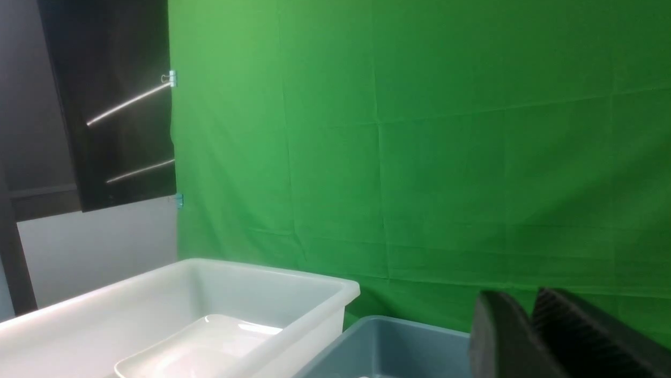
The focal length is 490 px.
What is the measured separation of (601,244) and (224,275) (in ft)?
2.11

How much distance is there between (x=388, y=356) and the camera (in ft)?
2.54

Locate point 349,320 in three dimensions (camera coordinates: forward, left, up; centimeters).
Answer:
(83.4, -2.4, -22.7)

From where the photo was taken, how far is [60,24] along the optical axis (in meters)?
1.83

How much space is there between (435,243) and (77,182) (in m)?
1.64

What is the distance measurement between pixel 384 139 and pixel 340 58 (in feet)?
0.49

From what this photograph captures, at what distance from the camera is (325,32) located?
790 mm

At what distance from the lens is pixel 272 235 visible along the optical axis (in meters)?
0.91

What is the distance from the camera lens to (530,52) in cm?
62.4

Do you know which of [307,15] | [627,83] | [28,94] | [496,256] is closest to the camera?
[627,83]

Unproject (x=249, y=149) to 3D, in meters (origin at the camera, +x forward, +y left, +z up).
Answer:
(0.914, 0.161, 0.074)

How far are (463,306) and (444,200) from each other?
0.16 metres

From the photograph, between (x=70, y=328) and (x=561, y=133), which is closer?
(x=561, y=133)

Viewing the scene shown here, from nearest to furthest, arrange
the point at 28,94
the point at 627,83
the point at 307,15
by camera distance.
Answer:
1. the point at 627,83
2. the point at 307,15
3. the point at 28,94

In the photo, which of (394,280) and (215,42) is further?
(215,42)

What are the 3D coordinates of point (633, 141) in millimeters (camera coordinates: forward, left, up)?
(575, -354, 56)

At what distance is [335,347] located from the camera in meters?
0.70

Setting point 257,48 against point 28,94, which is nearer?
point 257,48

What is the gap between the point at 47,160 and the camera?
5.915ft

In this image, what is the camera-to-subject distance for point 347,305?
834 millimetres

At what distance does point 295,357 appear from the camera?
64.3 cm

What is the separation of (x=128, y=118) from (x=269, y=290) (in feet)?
4.48

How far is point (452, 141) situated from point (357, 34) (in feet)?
0.74
